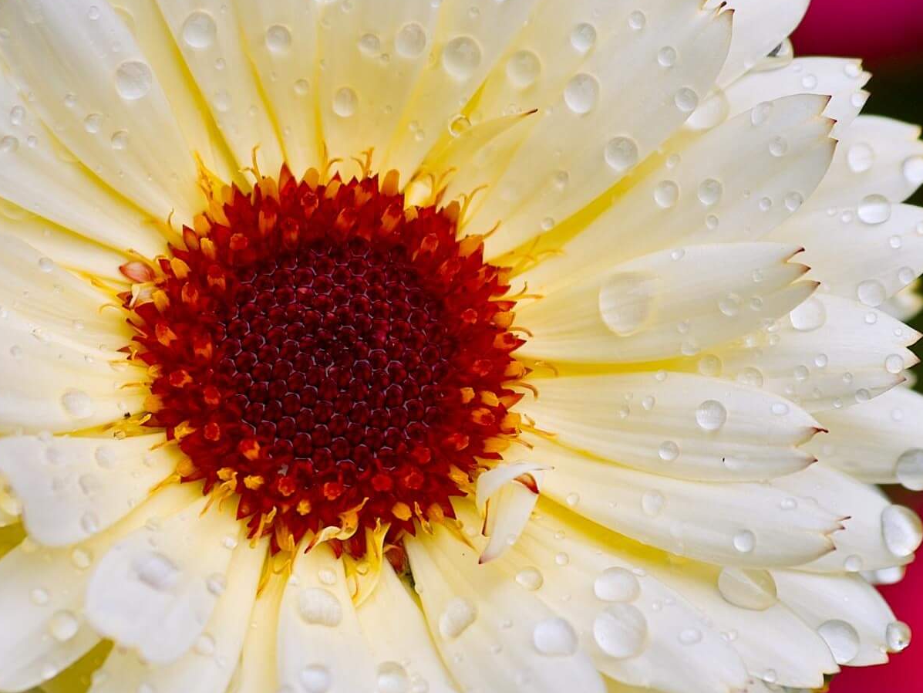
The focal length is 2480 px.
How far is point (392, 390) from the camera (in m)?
0.143
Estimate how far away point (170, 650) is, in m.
0.120
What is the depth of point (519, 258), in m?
0.140
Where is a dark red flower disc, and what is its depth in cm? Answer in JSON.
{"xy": [329, 356], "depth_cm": 14.2}
